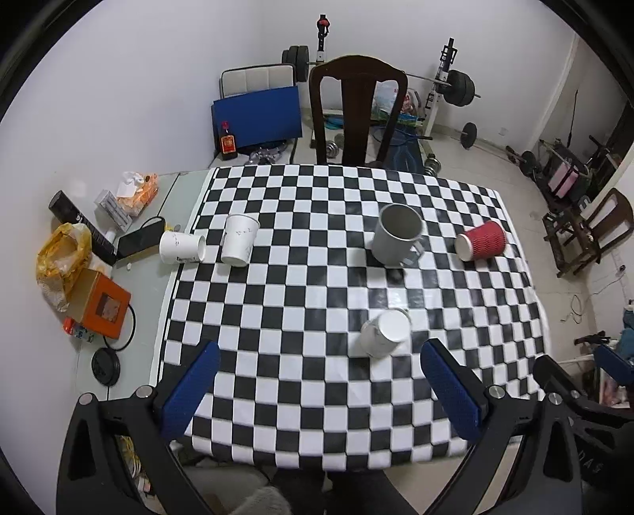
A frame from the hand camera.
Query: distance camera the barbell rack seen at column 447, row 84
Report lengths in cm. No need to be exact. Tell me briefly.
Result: Somewhere near 134 centimetres.
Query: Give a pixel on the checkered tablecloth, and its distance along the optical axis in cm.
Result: column 300, row 277, 48 centimetres
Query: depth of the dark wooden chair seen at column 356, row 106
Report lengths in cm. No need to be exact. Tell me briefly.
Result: The depth is 89 centimetres.
